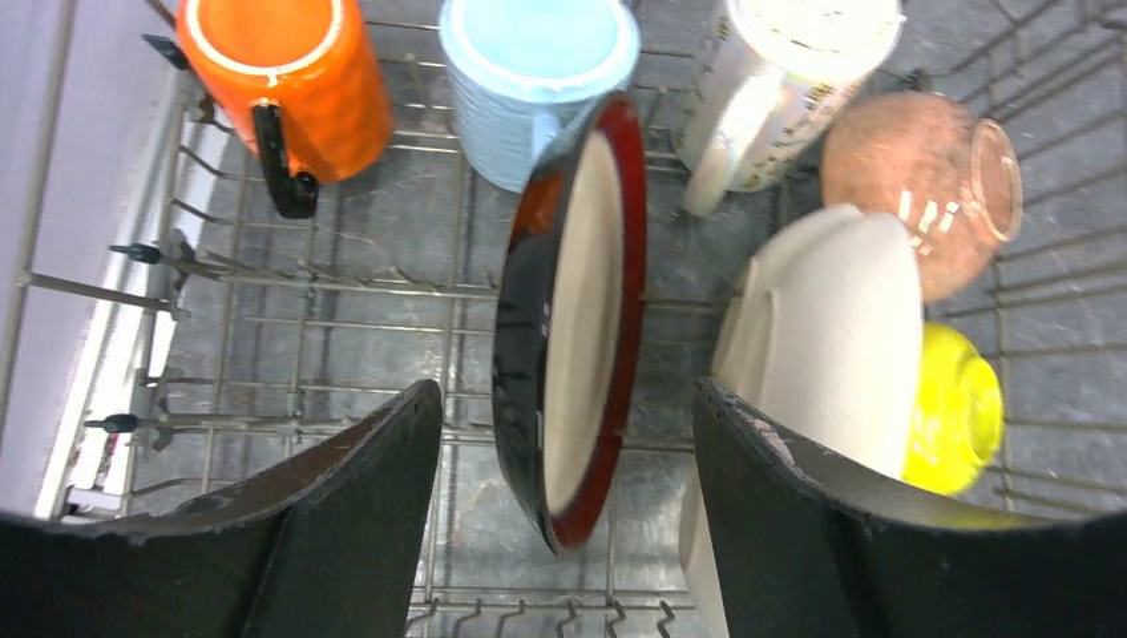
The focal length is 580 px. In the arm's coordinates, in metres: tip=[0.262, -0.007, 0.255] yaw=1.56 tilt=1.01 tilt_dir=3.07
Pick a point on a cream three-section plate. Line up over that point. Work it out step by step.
Cream three-section plate: pixel (824, 332)
Where the gripper would land: (532, 394)
Error right in the image: about 0.086 m
Error up in the image: about 0.018 m
Image right, in the arm's axes = (cos(yaw), sin(yaw)) = (cos(1.56), sin(1.56)) = (0.011, 1.000)
Image up, in the arm's axes = (-sin(yaw), cos(yaw)) = (-1.000, 0.011)
Move = error right * image right + error up * image up = 0.086 * (0.011, 1.000) + 0.018 * (-1.000, 0.011) = (-0.017, 0.086) m
Target = tip + move = (0.262, -0.007) + (-0.017, 0.086) = (0.245, 0.079) m
Distance to move = sqrt((-0.017)^2 + 0.086^2) = 0.088 m
Lined up before the move (within 0.02 m)? 0.088 >= 0.02, so no
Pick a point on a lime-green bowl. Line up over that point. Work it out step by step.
Lime-green bowl: pixel (954, 406)
Where the gripper would land: (532, 394)
Error right in the image: about 0.213 m
Error up in the image: about -0.009 m
Image right, in the arm's axes = (cos(yaw), sin(yaw)) = (cos(1.56), sin(1.56)) = (0.011, 1.000)
Image up, in the arm's axes = (-sin(yaw), cos(yaw)) = (-1.000, 0.011)
Move = error right * image right + error up * image up = 0.213 * (0.011, 1.000) + (-0.009) * (-1.000, 0.011) = (0.011, 0.213) m
Target = tip + move = (0.262, -0.007) + (0.011, 0.213) = (0.273, 0.206) m
Distance to move = sqrt(0.011^2 + 0.213^2) = 0.213 m
Lined up before the move (within 0.02 m)? 0.213 >= 0.02, so no
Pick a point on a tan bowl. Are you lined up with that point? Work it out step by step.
Tan bowl: pixel (917, 186)
Where the gripper would land: (532, 394)
Error right in the image: about 0.188 m
Error up in the image: about 0.101 m
Image right, in the arm's axes = (cos(yaw), sin(yaw)) = (cos(1.56), sin(1.56)) = (0.011, 1.000)
Image up, in the arm's axes = (-sin(yaw), cos(yaw)) = (-1.000, 0.011)
Move = error right * image right + error up * image up = 0.188 * (0.011, 1.000) + 0.101 * (-1.000, 0.011) = (-0.099, 0.189) m
Target = tip + move = (0.262, -0.007) + (-0.099, 0.189) = (0.163, 0.182) m
Distance to move = sqrt((-0.099)^2 + 0.189^2) = 0.213 m
Lined up (within 0.02 m)? 0.213 >= 0.02, so no
